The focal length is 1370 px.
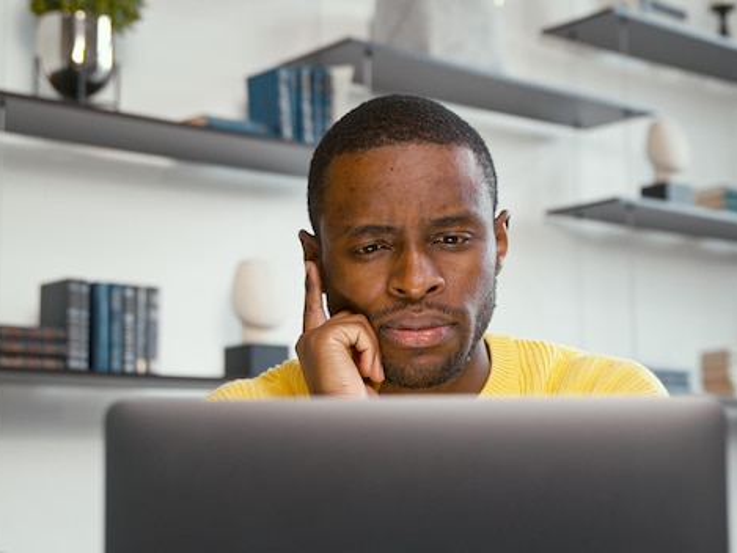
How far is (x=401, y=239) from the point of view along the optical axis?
4.48ft

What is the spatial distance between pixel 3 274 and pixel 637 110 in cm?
178

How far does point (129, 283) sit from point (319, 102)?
1.91ft

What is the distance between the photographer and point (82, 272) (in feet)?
9.40

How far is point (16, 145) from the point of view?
2.81 m

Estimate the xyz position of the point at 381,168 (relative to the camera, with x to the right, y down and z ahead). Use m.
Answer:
(0.01, -0.11, 1.36)

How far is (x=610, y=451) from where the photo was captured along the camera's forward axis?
0.65 m

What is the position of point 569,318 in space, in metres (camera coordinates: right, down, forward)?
(0.56, 0.12, 3.78)

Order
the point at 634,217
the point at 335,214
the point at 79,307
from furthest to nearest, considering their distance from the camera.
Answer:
the point at 634,217, the point at 79,307, the point at 335,214

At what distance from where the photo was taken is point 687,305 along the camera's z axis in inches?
164

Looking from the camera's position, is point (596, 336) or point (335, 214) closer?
point (335, 214)

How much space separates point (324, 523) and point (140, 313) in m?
2.10

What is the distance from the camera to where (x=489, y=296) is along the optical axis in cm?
143

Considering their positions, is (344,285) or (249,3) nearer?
(344,285)

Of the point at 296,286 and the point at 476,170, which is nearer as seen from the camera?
the point at 476,170

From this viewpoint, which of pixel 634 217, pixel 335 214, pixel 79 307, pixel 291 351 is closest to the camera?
pixel 335 214

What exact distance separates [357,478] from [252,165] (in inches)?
98.3

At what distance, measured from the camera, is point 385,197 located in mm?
1352

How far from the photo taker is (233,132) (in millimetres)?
2829

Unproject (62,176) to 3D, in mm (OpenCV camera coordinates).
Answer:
(-641, -209, 2876)

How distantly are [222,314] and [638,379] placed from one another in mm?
1845

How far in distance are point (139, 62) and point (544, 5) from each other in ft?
4.43

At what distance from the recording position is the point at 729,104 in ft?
14.5
